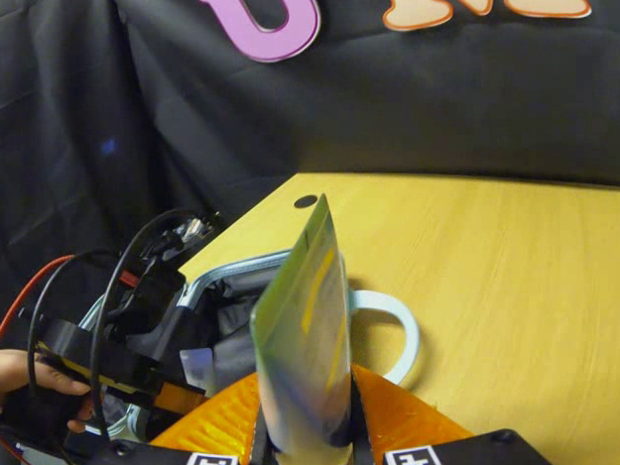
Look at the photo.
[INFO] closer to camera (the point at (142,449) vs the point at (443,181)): the point at (142,449)
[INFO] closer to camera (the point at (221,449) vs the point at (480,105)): the point at (221,449)
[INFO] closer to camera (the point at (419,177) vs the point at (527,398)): the point at (527,398)
